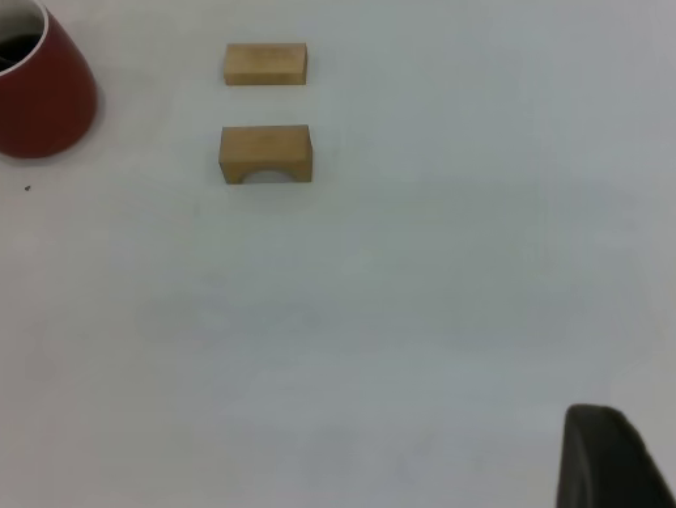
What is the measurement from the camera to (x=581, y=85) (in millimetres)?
596

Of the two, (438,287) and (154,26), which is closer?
(438,287)

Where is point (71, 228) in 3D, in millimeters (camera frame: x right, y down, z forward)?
(-186, -18, 562)

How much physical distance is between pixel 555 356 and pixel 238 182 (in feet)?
0.814

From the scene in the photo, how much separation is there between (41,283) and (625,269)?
38.9 cm

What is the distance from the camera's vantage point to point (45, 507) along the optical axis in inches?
18.64

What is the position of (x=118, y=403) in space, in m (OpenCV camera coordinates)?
(-0.136, 0.093, 0.500)

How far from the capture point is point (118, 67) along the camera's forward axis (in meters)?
0.629

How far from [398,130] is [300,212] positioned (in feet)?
0.325

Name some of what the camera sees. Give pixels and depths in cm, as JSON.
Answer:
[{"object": "cup", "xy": [33, 98], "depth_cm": 54.5}]

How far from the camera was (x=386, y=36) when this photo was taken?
630 millimetres

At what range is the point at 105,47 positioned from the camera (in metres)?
0.639

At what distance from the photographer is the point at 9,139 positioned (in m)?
0.571

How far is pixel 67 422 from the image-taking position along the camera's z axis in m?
0.497

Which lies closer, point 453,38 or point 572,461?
point 572,461

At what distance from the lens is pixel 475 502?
18.10 inches

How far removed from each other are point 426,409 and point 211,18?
1.193 ft

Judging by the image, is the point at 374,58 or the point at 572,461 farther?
the point at 374,58
